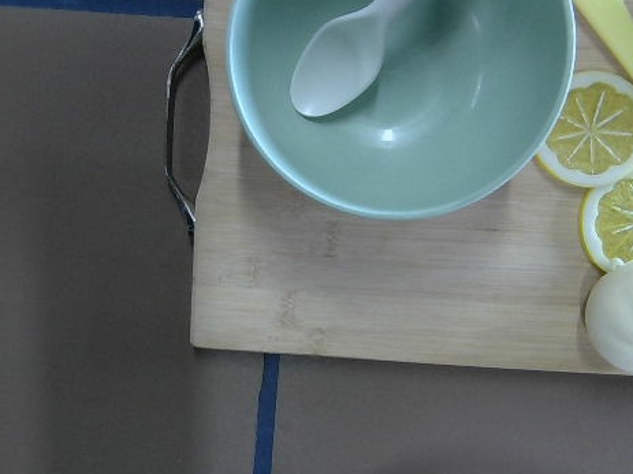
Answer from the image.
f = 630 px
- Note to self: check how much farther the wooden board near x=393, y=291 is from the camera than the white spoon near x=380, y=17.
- Something like 6.7 centimetres.
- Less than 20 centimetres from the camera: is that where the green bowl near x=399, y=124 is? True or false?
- false
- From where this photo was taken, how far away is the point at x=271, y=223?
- Approximately 32.9 centimetres.
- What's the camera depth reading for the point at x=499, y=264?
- The camera is 33.6 centimetres from the point at x=499, y=264.
